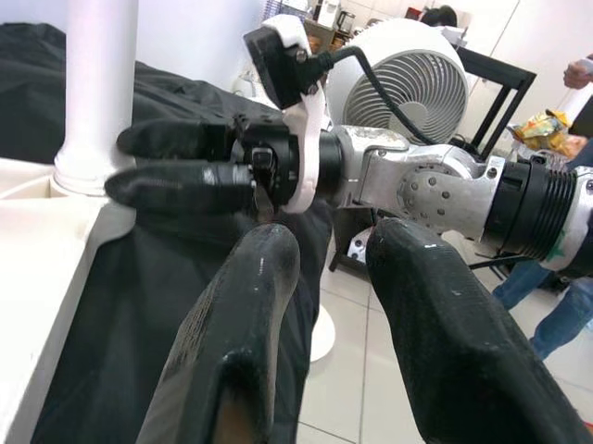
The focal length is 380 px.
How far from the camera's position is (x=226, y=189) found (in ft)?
0.764

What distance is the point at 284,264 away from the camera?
8.6 centimetres

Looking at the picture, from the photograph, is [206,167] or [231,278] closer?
[231,278]

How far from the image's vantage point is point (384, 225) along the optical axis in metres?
0.094

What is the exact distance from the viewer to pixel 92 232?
0.242 m

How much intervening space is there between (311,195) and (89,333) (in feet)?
0.495

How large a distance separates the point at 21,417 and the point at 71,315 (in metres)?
0.064

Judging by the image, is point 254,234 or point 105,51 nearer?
point 254,234

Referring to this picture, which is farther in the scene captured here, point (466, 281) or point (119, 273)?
point (119, 273)

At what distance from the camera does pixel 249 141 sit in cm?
24.5

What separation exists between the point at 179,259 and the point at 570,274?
255mm

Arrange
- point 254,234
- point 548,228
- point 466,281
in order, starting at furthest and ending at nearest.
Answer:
point 548,228, point 254,234, point 466,281

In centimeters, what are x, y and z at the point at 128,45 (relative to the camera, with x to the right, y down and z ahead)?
(-11.0, -11.3, 24.5)

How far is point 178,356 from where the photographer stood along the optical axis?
61mm

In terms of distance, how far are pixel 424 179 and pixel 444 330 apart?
0.202 m

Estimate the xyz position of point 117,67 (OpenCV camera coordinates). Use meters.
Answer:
(-0.117, -0.099, 0.245)

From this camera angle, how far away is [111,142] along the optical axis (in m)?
0.264

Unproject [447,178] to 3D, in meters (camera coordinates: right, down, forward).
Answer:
(0.094, -0.027, 0.242)

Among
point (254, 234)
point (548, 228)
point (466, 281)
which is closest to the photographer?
point (466, 281)

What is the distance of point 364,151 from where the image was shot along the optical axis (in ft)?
0.858

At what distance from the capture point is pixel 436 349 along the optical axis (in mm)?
61

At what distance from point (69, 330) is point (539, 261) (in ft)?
0.917
